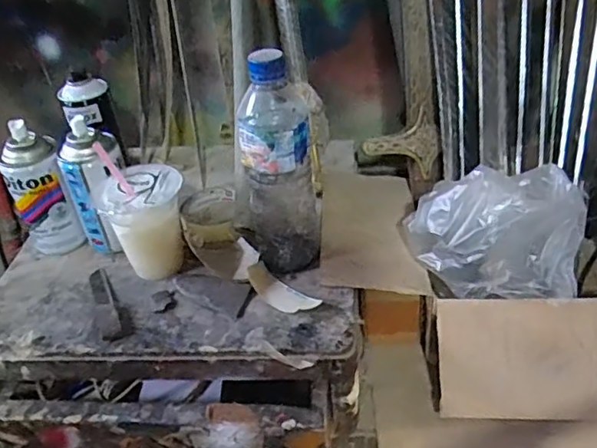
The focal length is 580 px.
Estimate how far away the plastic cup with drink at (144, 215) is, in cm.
61.4
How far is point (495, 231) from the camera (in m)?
0.52
